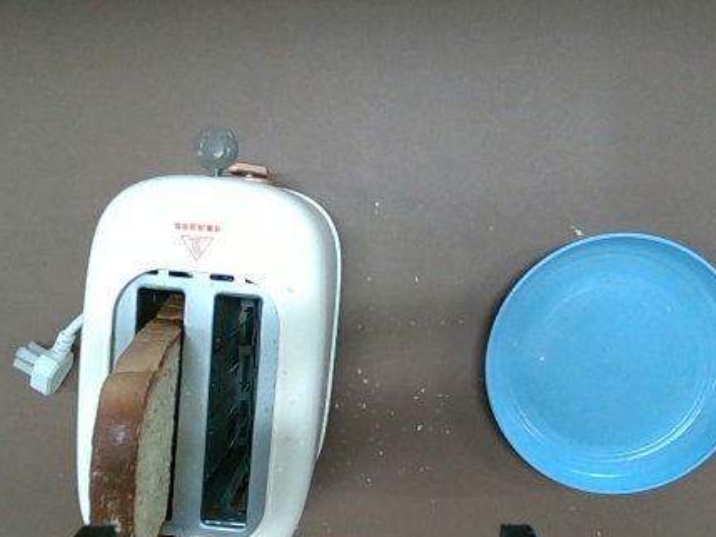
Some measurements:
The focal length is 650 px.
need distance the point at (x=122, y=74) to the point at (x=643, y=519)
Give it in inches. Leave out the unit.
21.0
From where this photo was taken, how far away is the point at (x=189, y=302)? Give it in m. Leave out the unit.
0.340
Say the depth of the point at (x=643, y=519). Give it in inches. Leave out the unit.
20.1
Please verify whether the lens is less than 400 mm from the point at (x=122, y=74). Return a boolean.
False
